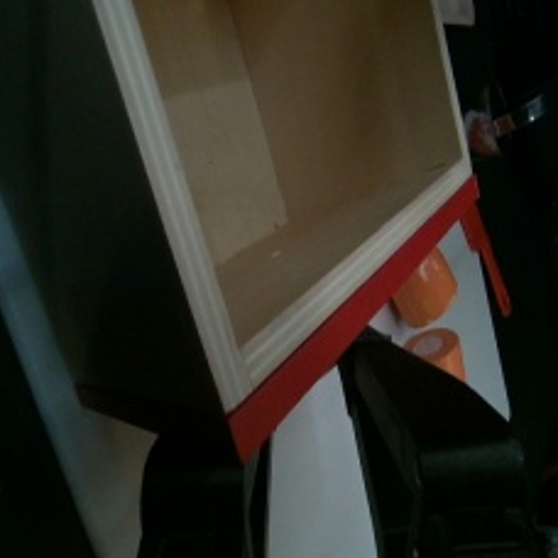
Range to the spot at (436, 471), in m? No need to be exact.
Around 0.07 m.
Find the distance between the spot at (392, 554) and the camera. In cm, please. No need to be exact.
Around 10 cm.
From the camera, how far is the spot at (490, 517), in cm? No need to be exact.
Around 7 cm.
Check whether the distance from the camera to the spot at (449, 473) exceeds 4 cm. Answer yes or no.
Yes.
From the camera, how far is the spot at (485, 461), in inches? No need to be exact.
Around 3 in.
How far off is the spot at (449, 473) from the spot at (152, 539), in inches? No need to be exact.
Around 2 in.
